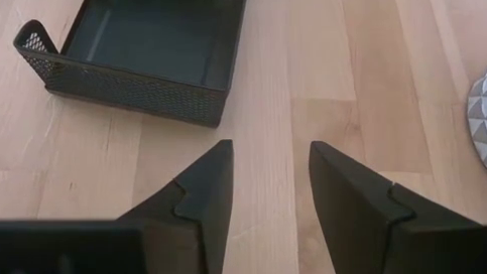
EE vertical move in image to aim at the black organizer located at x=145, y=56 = Up.
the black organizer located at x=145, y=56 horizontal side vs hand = Left.
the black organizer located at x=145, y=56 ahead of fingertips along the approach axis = 113 millimetres.
